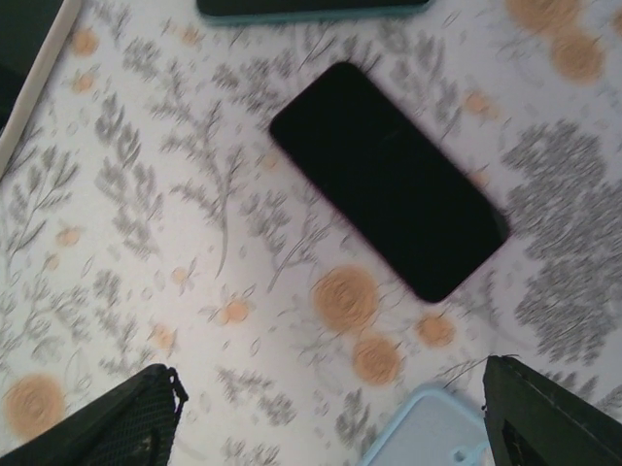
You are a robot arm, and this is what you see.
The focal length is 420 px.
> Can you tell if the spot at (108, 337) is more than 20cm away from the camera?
yes
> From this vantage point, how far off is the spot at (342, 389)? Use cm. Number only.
24.5
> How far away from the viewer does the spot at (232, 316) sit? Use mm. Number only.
253
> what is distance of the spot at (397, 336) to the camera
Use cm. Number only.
24.4
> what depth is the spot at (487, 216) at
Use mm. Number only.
236
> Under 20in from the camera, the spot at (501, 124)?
yes
